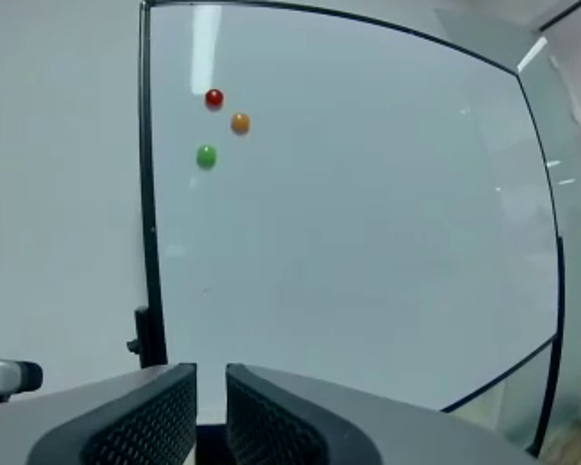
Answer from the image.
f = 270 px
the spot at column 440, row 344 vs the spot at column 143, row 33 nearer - The spot at column 143, row 33
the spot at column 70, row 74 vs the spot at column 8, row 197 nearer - The spot at column 8, row 197
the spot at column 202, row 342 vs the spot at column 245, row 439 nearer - The spot at column 245, row 439
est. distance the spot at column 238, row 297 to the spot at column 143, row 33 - 0.493 meters
